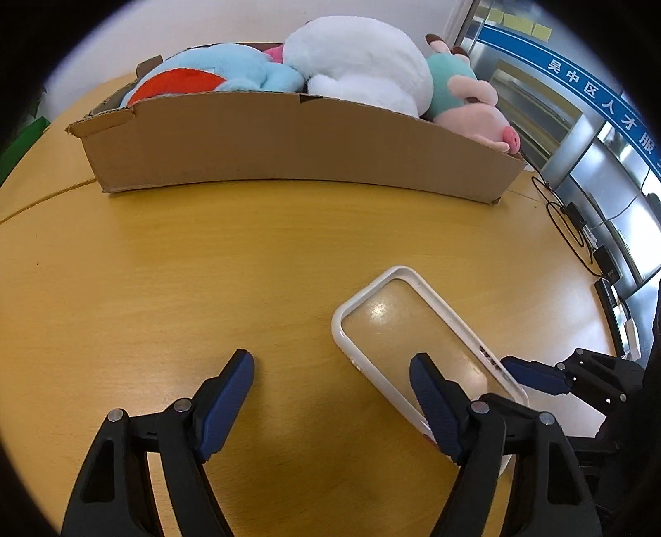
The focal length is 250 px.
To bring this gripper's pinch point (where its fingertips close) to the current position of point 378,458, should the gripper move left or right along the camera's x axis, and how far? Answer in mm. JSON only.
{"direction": "right", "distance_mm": 24}

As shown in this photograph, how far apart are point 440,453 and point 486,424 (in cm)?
7.6

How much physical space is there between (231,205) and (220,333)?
0.097m

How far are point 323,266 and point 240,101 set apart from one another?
11.8 centimetres

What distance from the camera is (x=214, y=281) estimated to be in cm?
13.8

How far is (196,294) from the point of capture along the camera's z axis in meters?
0.131

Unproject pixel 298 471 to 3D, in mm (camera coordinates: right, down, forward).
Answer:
(-16, 89, 97)

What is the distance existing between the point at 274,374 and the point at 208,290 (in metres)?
0.061

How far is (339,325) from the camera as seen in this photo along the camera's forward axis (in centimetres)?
13.8

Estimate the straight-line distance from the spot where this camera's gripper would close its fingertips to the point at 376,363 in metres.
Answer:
0.027

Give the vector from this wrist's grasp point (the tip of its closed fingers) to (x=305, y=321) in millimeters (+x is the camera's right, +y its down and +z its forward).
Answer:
(-14, -15, 9)

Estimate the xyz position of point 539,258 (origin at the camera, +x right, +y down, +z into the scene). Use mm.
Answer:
(272, -35, 250)

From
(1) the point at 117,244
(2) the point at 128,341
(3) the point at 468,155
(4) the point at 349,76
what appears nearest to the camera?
(2) the point at 128,341

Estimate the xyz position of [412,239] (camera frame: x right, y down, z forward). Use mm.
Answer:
(65, -37, 195)

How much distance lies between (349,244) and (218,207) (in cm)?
10.0

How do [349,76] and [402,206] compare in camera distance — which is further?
[402,206]

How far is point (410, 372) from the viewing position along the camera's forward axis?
115 millimetres

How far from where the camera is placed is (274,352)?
12.6 centimetres

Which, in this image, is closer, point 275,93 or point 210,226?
point 275,93

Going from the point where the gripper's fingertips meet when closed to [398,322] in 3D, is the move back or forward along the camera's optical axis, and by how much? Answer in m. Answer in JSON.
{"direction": "forward", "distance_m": 0.022}

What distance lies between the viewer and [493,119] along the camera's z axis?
0.181m

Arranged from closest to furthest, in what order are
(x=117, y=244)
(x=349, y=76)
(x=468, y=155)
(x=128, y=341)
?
(x=128, y=341) → (x=117, y=244) → (x=349, y=76) → (x=468, y=155)

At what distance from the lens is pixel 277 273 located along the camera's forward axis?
0.151 meters

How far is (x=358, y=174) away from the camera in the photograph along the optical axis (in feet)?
0.661

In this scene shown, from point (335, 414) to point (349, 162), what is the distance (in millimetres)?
177

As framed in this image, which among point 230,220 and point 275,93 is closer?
point 275,93

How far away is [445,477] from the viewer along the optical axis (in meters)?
0.106
